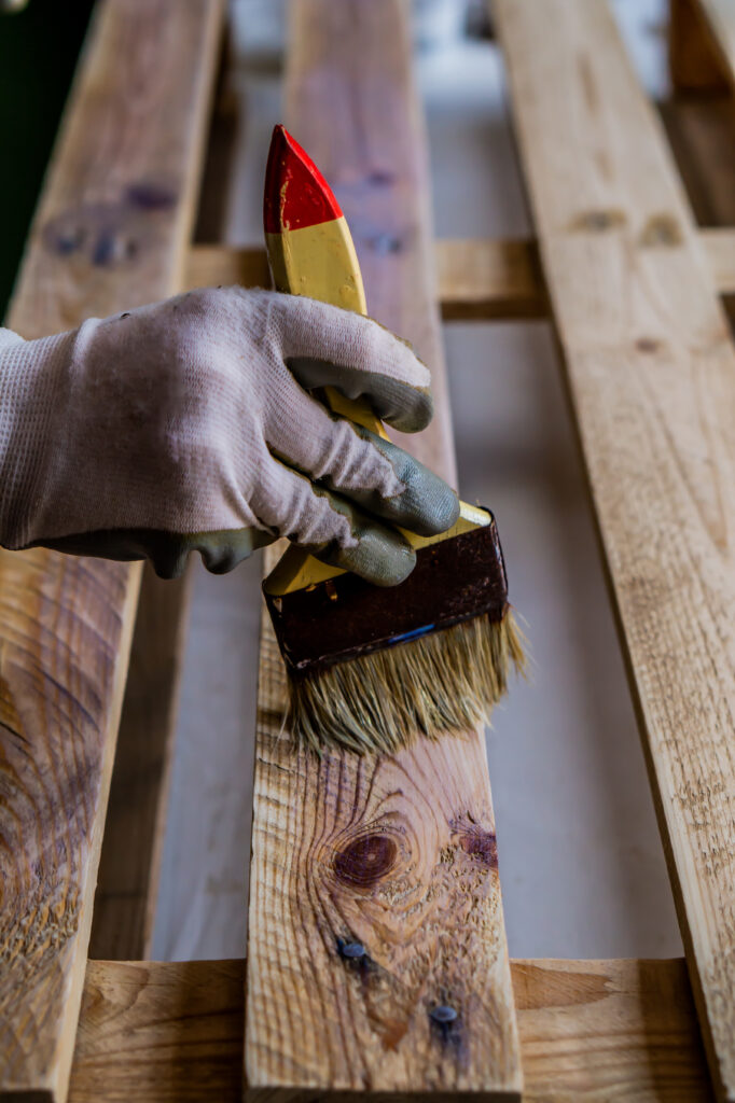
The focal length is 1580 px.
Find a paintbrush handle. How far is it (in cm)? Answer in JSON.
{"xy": [327, 279], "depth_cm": 55.8}
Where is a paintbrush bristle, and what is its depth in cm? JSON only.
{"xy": [407, 689], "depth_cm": 61.5}
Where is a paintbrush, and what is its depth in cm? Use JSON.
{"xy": [351, 616], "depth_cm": 59.9}
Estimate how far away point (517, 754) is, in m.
0.80
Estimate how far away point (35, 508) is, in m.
0.55
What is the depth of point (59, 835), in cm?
58.6
